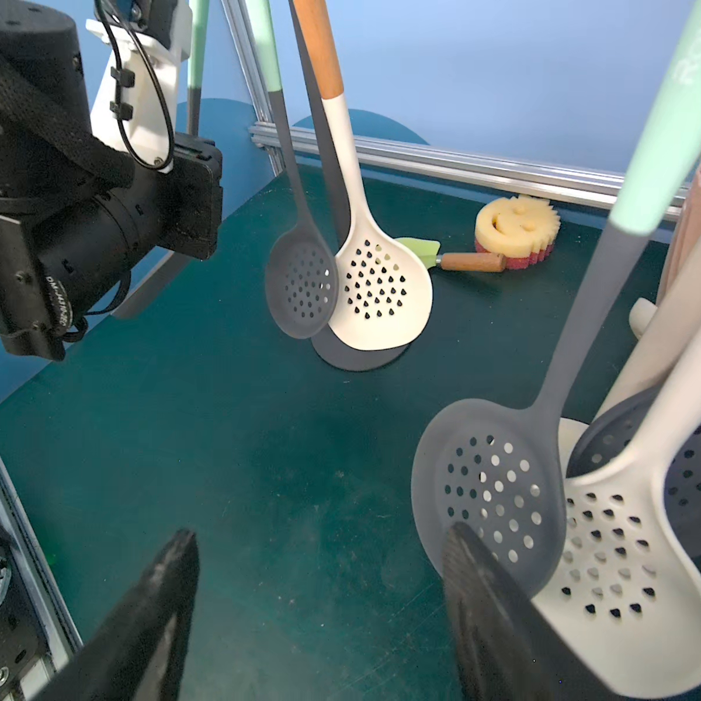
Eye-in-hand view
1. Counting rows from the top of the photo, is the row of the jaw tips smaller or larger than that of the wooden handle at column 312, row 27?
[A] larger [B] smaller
[A] larger
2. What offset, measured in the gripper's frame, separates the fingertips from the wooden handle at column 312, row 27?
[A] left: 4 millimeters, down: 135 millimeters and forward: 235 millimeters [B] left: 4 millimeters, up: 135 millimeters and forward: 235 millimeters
[B] left: 4 millimeters, up: 135 millimeters and forward: 235 millimeters
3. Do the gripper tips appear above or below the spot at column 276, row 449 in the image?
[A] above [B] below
[B] below
